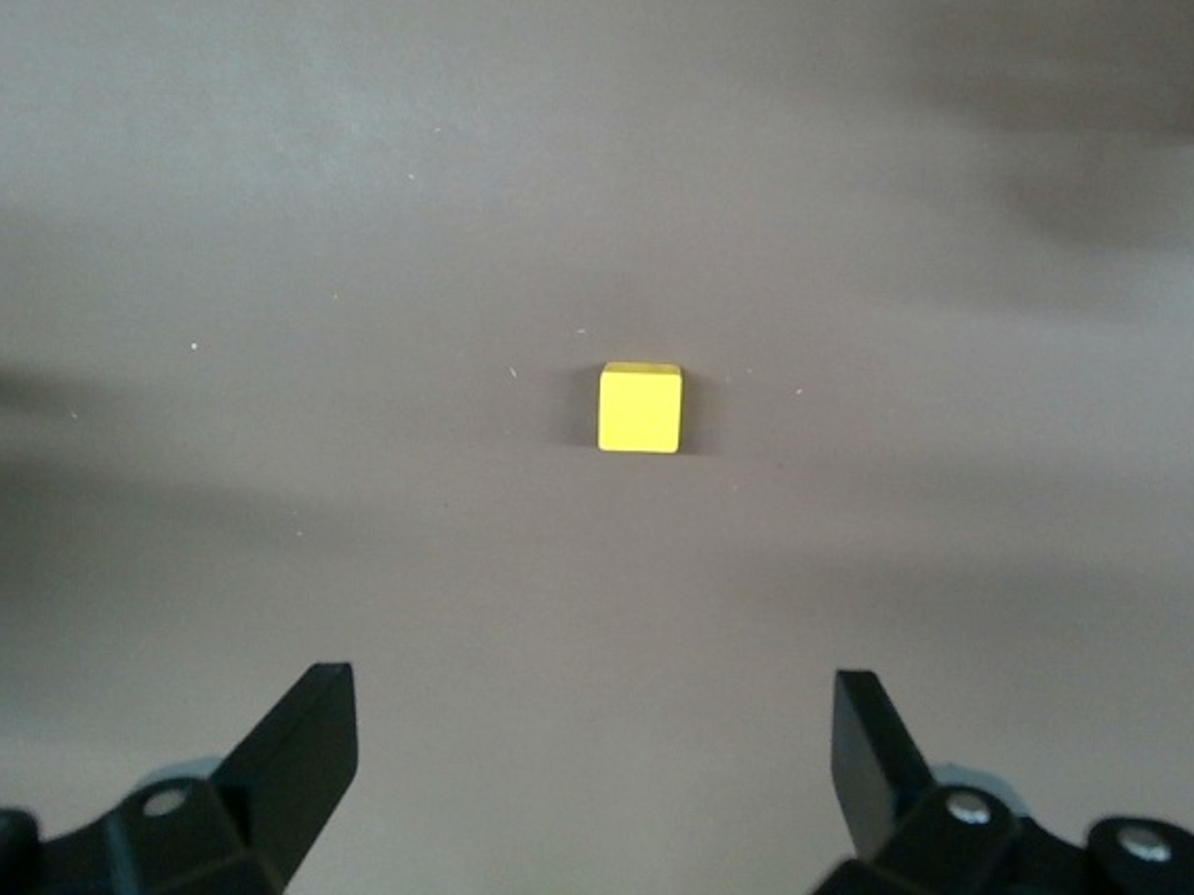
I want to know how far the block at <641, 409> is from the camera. Somewhere near 49.8 cm.
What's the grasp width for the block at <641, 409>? I'd put it at 5.1 cm.
